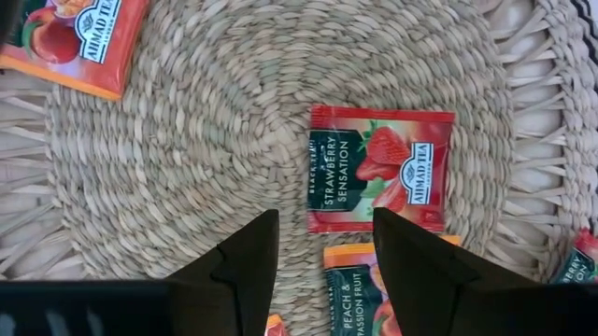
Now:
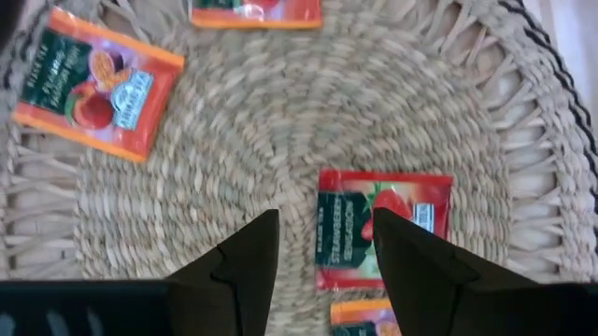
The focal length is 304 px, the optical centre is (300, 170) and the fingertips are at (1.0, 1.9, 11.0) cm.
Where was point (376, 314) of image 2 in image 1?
[370, 257]
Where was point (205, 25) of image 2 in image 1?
out of view
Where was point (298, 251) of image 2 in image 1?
[289, 193]
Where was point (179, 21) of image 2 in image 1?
out of view
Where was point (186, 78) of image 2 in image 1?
[161, 4]
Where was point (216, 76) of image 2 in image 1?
[195, 2]
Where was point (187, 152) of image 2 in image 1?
[166, 89]
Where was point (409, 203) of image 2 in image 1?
[408, 143]
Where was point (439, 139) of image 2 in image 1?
[441, 74]
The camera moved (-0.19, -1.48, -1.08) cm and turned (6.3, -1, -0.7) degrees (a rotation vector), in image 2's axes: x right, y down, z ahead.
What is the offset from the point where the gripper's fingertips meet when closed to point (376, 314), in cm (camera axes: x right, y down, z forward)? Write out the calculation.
Same point in image 1: (370, 257)
Lens distortion: small
With the camera's turn undone = (370, 257) rotated by (-6.3, 1, 0.7) degrees = (377, 296)
Shift in y = 296 - 314 = -18 px
Pixels from centre = 296 - 170 = 126 px
Depth = (focal length × move down - pixels from centre × move ahead) / shift = (304 × (-1.48) - 126 × (-1.08)) / (-18) = (-449.92 - (-136.08)) / (-18) = -313.84 / (-18) = 17.4 cm
Right of the camera = (x - centre x) × depth / focal length = (376 - 300) × 17.4 / 304 = 4.3 cm
Down from the camera = (y - centre y) × depth / focal length = (314 - 170) × 17.4 / 304 = 8.2 cm
Offset = (right, down, depth) - fingertips = (4.3, 8.2, 17.4) - (1.0, 1.9, 11.0) = (3.3, 6.3, 6.4) cm
Between the fingers? no
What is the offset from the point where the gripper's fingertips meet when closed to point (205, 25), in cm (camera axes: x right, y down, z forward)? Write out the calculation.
Same point in image 1: out of view, so can't triangulate
Estimated depth ≈ 17.0 cm
Right of the camera = (x - centre x) × depth / focal length = (205 - 300) × 17.0 / 304 = -5.3 cm
Down from the camera = (y - centre y) × depth / focal length = (25 - 170) × 17.0 / 304 = -8.1 cm
Offset = (right, down, depth) - fingertips = (-5.3, -8.1, 17.0) - (1.0, 1.9, 11.0) = (-6.3, -10.0, 6.0) cm
Between the fingers? no
